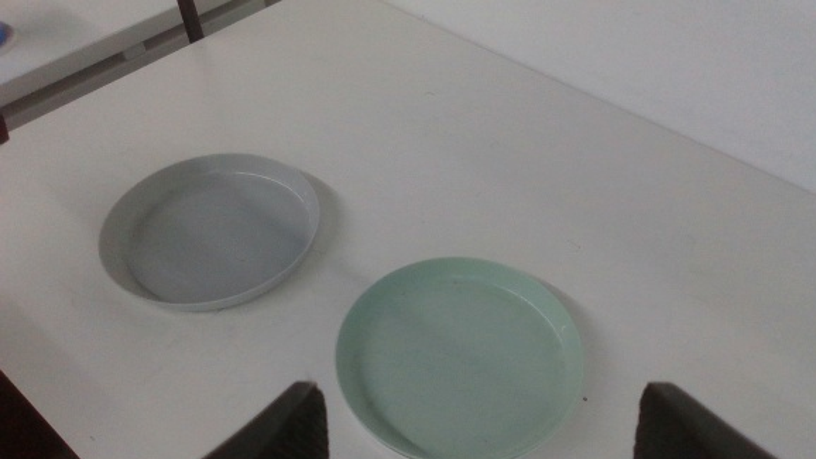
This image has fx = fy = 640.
would 6 inches of forward travel leave the gripper short of the pale mint green bowl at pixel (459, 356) yep
